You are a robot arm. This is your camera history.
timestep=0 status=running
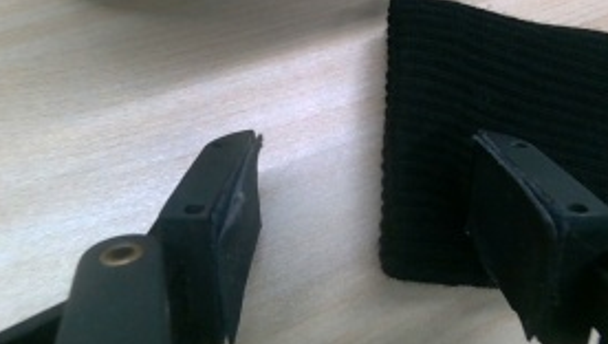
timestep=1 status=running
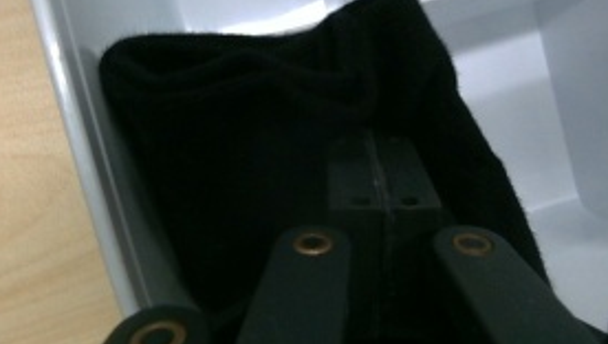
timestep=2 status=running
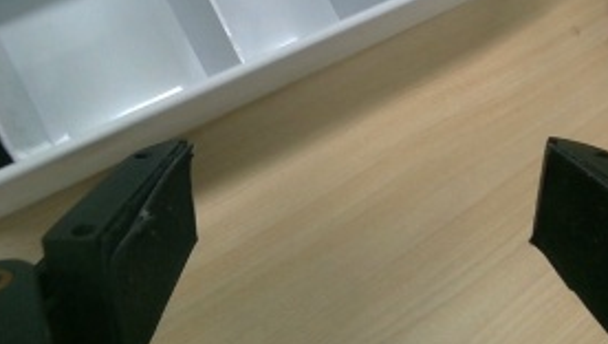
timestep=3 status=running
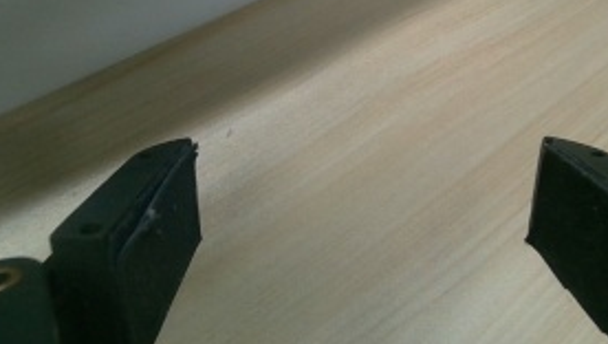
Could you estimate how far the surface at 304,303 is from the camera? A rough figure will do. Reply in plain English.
Roughly 15 centimeters from the viewpoint.

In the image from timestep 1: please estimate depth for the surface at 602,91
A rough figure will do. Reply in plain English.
13 centimeters, roughly.

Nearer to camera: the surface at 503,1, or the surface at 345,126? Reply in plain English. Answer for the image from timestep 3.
The surface at 345,126, I think.

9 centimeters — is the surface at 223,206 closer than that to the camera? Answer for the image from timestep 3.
no

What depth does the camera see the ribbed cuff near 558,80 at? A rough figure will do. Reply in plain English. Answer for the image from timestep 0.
Roughly 11 centimeters.

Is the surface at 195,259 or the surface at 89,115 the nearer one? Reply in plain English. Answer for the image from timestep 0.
The surface at 195,259 is closest.

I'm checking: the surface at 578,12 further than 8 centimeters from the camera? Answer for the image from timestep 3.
yes

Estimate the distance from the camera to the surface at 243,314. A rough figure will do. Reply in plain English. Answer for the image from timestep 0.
Roughly 11 centimeters.

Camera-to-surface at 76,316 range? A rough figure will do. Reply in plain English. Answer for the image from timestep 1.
That's 15 centimeters.

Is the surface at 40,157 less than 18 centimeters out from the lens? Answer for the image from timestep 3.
yes

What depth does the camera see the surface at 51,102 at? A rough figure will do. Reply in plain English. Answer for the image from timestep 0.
Estimated at 12 centimeters.

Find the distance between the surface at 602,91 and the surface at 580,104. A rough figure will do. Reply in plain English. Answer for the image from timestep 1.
1 centimeter or so.

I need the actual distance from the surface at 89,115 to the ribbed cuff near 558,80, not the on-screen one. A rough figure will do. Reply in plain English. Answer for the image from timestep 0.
Just about 12 centimeters.

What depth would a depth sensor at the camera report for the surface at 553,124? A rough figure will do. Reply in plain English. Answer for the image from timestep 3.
Depth: 18 centimeters.

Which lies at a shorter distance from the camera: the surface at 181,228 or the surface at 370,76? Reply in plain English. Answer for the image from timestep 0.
Should be the surface at 181,228.

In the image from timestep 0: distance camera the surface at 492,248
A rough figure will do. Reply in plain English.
Depth: 9 centimeters.

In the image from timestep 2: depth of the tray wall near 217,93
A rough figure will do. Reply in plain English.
I'd estimate 10 centimeters.

